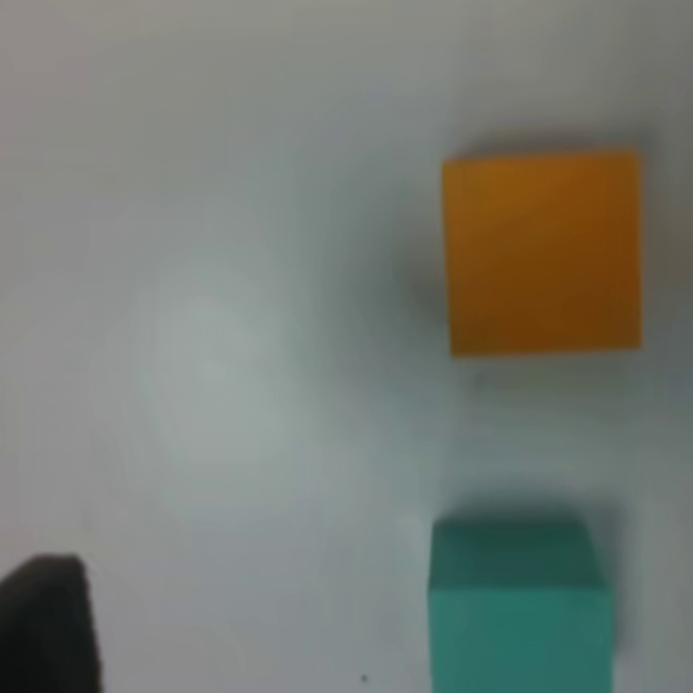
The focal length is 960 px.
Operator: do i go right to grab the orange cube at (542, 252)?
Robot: yes
